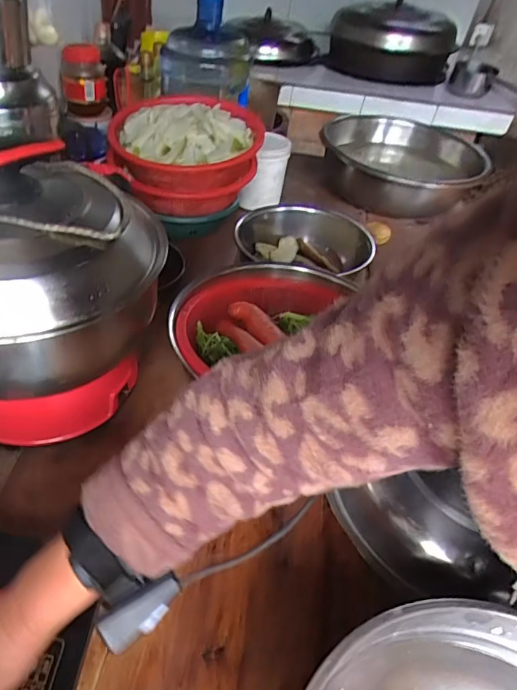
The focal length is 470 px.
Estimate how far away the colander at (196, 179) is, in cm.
92.7
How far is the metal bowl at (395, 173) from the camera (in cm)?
112.2
